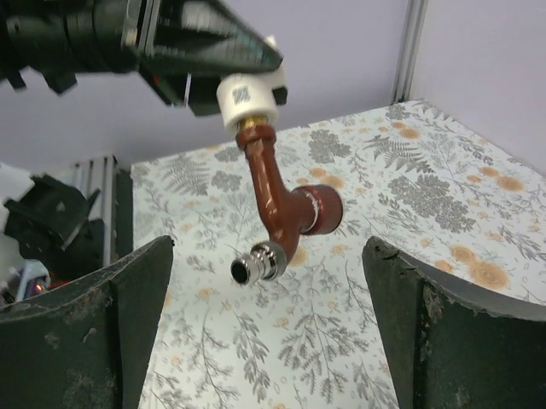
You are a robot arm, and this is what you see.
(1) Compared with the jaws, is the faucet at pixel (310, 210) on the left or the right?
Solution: right
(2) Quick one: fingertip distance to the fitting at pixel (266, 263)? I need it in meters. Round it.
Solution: 0.04
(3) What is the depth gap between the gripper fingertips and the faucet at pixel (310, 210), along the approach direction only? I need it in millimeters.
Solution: 55
